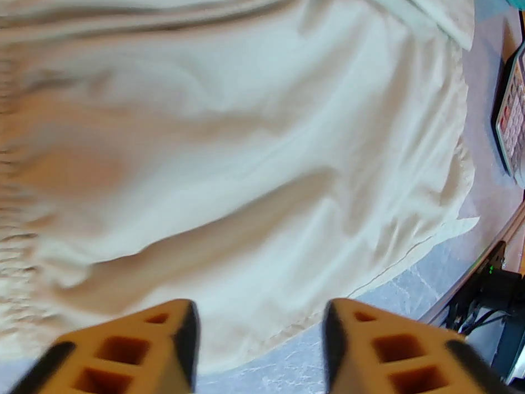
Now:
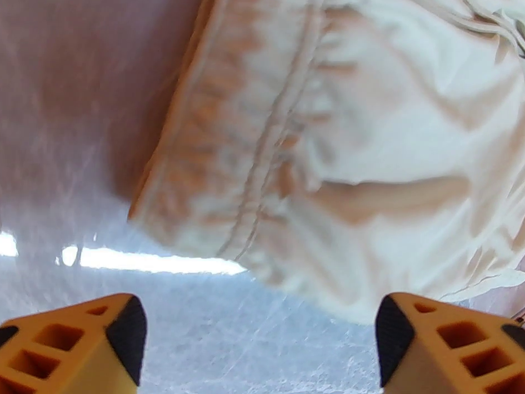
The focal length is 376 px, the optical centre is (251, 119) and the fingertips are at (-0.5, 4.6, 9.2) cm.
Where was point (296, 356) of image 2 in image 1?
out of view
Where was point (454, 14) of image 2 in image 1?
[205, 8]
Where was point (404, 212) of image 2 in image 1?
[214, 262]
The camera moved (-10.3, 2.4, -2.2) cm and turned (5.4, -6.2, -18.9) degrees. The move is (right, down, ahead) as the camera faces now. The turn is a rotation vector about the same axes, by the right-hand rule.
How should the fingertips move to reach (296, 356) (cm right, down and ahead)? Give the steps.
In image 1: out of view, so can't triangulate
Depth ~ 19.0 cm
Right of the camera ~ 2.7 cm
Down from the camera ~ 14.3 cm
Offset = (right, down, depth) - fingertips = (2.7, 14.3, 19.0) - (-0.5, 4.6, 9.2) = (3.2, 9.7, 9.8) cm
Would closing now pinch that exact spot? no
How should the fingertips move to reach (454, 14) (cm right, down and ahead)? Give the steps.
In image 1: (205, 8)
Lens distortion: too large to triangulate
Depth ~ 18.6 cm
Right of the camera ~ 11.8 cm
Down from the camera ~ -6.2 cm
Offset = (right, down, depth) - fingertips = (11.8, -6.2, 18.6) - (-0.5, 4.6, 9.2) = (12.3, -10.8, 9.4) cm
Would closing now pinch that exact spot? no
